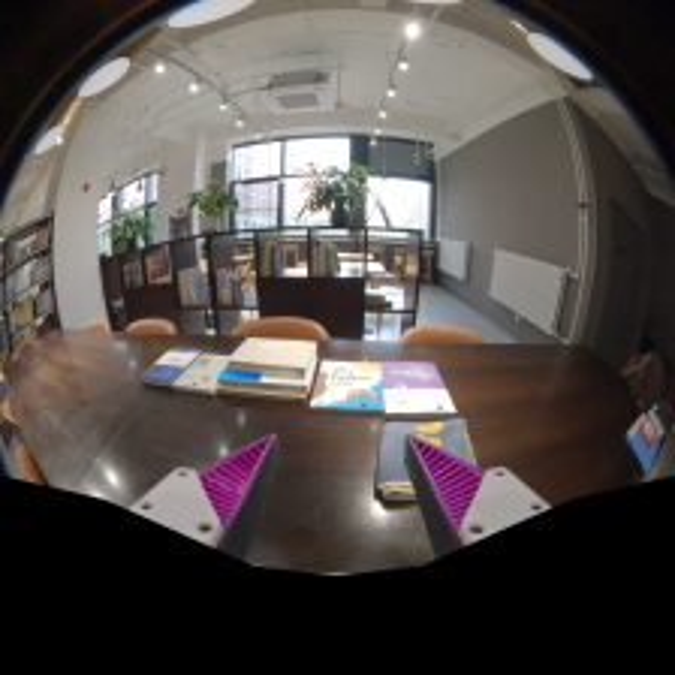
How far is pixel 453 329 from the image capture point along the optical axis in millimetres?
1079

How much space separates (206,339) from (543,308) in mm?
2896

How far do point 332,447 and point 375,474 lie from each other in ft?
0.367

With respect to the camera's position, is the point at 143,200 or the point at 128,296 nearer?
the point at 128,296

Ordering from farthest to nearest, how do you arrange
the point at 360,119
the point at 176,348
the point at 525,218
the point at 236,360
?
the point at 360,119, the point at 525,218, the point at 176,348, the point at 236,360

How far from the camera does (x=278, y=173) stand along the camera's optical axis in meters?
5.217

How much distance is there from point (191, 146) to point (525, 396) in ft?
23.908

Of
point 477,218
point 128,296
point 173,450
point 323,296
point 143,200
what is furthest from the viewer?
point 143,200

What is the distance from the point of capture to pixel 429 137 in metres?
4.176

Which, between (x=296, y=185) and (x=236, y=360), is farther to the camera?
(x=296, y=185)

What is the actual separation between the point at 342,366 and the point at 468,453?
47.2cm

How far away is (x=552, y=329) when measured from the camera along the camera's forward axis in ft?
6.408

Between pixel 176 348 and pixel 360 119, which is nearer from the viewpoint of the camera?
pixel 176 348

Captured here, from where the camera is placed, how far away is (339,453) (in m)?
0.508

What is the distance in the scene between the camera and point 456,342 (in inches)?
41.64

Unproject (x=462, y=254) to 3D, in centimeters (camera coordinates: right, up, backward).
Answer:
(222.3, 146.5, -418.4)

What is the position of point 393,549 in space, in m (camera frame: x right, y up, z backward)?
(0.086, -0.333, -0.301)

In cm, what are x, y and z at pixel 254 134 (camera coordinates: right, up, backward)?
(-189.4, 460.1, -441.0)

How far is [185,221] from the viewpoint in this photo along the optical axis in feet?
16.683

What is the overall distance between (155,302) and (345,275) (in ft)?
5.445

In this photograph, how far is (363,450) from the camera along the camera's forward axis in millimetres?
516

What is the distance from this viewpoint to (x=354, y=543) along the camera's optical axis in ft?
1.040

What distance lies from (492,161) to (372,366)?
3.920 metres
